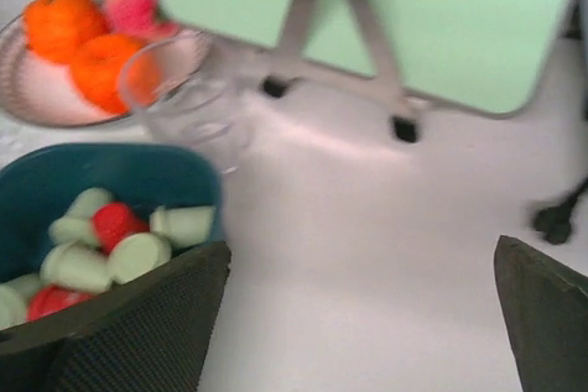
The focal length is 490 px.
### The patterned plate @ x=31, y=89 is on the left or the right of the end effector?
Left.

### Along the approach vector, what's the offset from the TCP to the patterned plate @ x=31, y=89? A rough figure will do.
0.28 m.

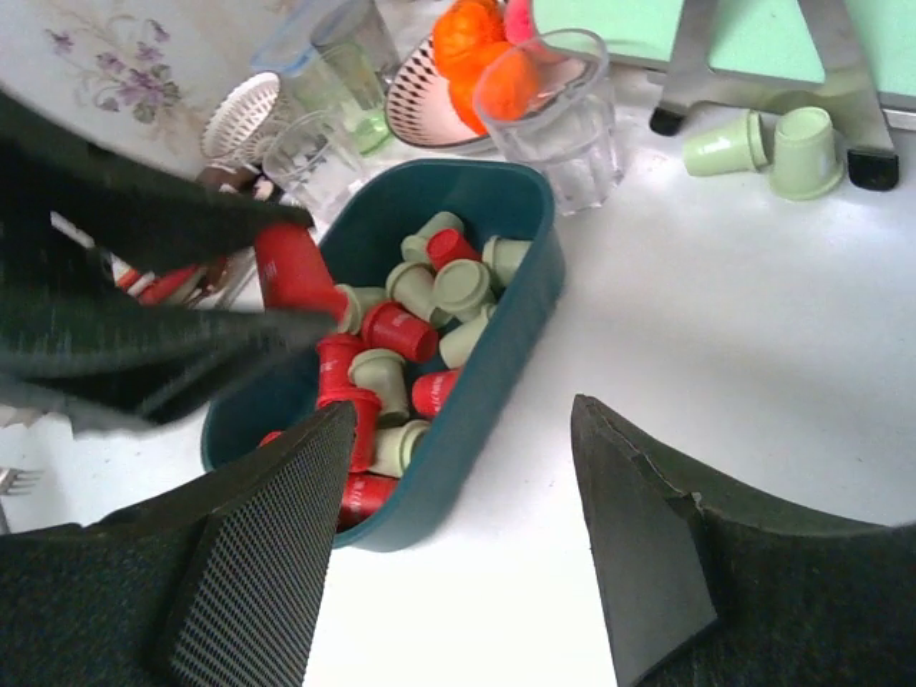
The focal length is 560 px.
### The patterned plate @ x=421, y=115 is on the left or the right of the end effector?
Left.

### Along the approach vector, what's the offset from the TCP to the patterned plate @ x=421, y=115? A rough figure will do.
0.40 m.

